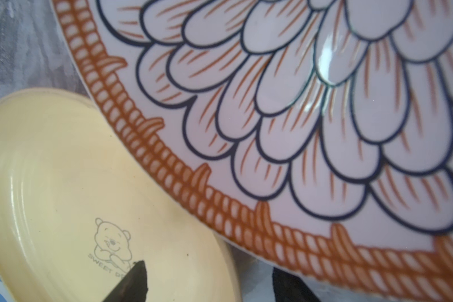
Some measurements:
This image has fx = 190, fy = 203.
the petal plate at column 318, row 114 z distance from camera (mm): 73
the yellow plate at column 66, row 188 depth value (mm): 136
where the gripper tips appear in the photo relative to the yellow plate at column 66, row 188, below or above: below
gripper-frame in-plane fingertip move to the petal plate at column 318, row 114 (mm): 41 to the right, 71 up
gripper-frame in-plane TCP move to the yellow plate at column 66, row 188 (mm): 101 to the left, 12 up
